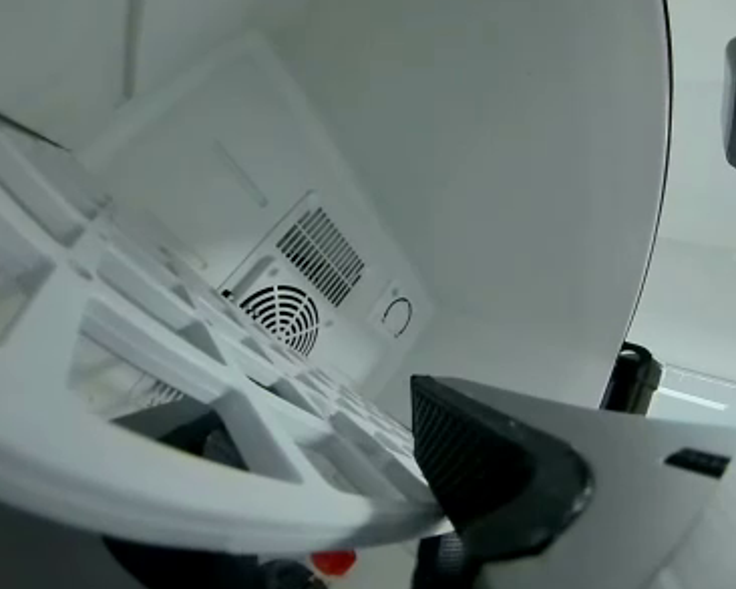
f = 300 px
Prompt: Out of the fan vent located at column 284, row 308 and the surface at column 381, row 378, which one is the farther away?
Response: the surface at column 381, row 378

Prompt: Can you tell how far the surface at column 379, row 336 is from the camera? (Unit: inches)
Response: ~13.7 inches

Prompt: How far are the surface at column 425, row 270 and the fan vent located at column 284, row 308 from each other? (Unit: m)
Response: ~0.146 metres

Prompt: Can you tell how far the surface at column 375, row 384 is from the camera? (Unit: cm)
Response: ~35.9 centimetres

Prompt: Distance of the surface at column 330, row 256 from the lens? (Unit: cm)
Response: ~27.6 centimetres

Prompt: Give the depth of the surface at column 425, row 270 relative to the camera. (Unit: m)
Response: ~0.313 metres

